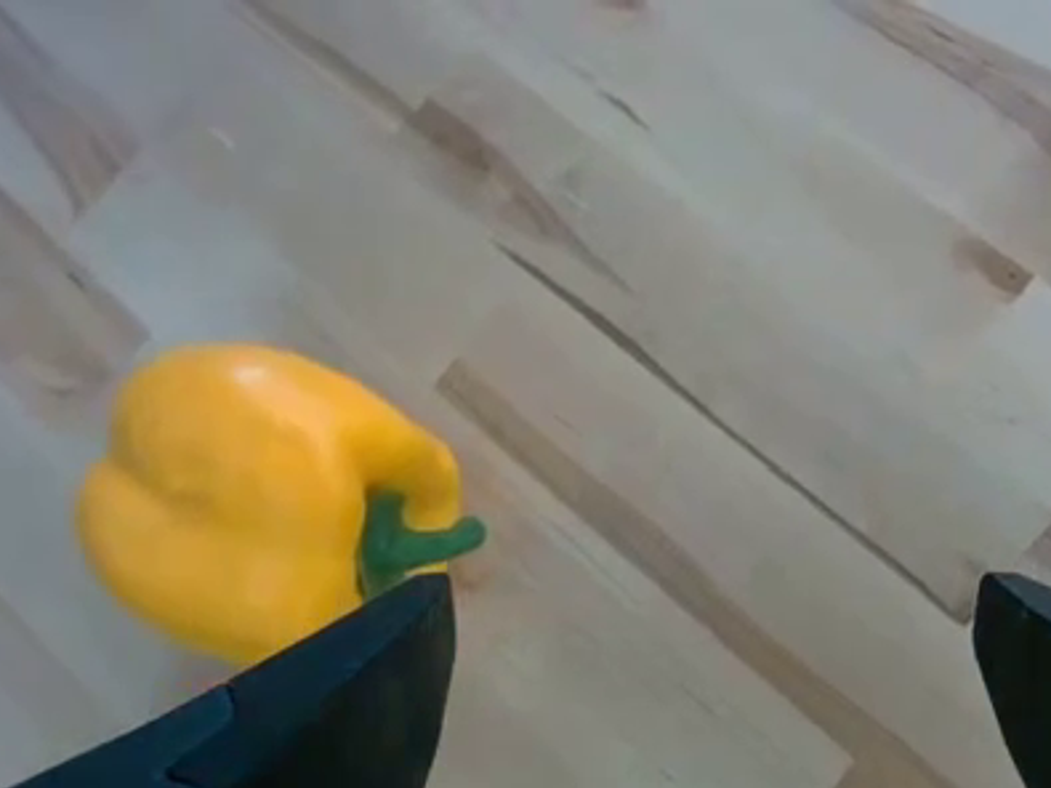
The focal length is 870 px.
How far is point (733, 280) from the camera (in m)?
0.25
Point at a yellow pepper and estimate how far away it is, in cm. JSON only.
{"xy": [272, 488], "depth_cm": 17.7}
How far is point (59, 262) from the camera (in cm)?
27.3
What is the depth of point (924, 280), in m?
0.24
